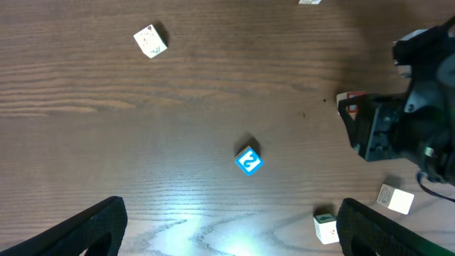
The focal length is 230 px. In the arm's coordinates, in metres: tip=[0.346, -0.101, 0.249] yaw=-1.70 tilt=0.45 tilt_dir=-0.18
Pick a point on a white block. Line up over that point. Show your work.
White block: at (152, 45)
Where the gripper would land: (224, 149)
Error right in the picture ≈ -0.102 m
Error up in the picture ≈ 0.146 m
Picture right, in the arm's axes = (cos(yaw), sin(yaw)) = (cos(-1.70), sin(-1.70)) = (-0.129, -0.992)
Picture up, in the arm's axes = (-sin(yaw), cos(yaw)) = (0.992, -0.129)
Move = error right × picture right + error up × picture up = -0.102 × (-0.129, -0.992) + 0.146 × (0.992, -0.129) = (0.158, 0.082) m
Goal = tip + move = (0.346, -0.101) + (0.158, 0.082) = (0.504, -0.019) m
Length of the move = √(0.158² + 0.082²) = 0.178 m
Already lined up (within 0.02 m)? 0.178 ≥ 0.02, so no
